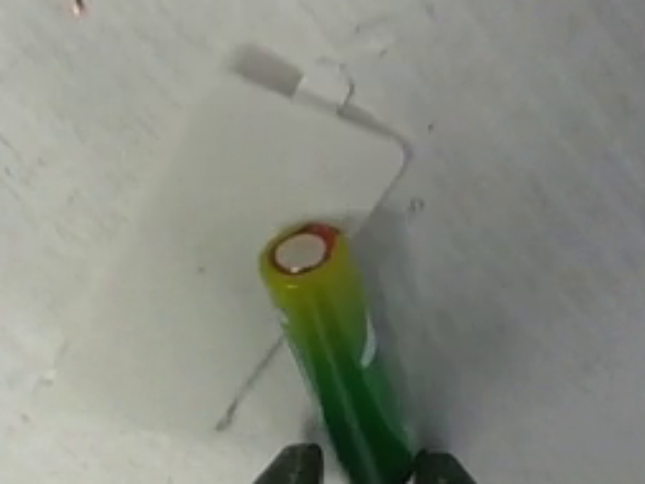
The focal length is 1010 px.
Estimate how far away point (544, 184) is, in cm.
11.1
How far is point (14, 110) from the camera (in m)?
0.114
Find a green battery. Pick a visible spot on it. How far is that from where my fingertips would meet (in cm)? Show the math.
Where the fingertips would meet: pixel (364, 472), depth: about 14.9 cm
Green battery: pixel (307, 271), depth: about 11.6 cm
Ahead = object depth - fingertip depth = 11.6 - 14.9 = -3.3 cm
Right of the fingertips: about -0.6 cm
Down from the fingertips: about -2.7 cm
Straight-line distance = sqrt(ahead^2 + right^2 + down^2) = sqrt((-3.3)^2 + (-0.6)^2 + (-2.7)^2) = 4.3 cm
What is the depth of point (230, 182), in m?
0.116
